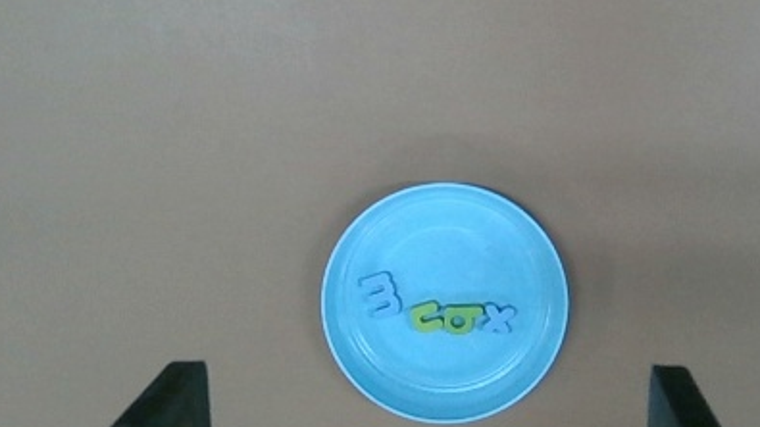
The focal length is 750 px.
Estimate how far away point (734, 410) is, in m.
0.632
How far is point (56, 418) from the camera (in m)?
0.633
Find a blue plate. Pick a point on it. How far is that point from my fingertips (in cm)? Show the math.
Where the fingertips would meet: at (428, 407), depth ≈ 16.4 cm
Blue plate: at (447, 370), depth ≈ 62.5 cm
Forward = object depth − fingertip depth = 62.5 − 16.4 = 46.1 cm
Right of the fingertips ≈ -1.3 cm
Down from the fingertips ≈ 14.3 cm
Straight-line distance = √(forward² + right² + down²) = √(46.1² + (-1.3)² + 14.3²) = 48.3 cm
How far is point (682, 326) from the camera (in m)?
0.627
